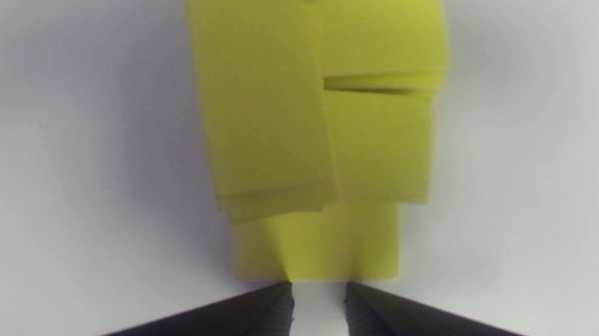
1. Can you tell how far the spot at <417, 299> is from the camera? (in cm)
11.3
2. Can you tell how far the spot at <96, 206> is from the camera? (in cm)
11.8
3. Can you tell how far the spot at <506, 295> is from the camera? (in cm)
11.1
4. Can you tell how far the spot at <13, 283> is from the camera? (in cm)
12.0
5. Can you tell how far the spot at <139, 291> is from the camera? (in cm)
11.7
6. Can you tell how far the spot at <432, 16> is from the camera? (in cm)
9.0
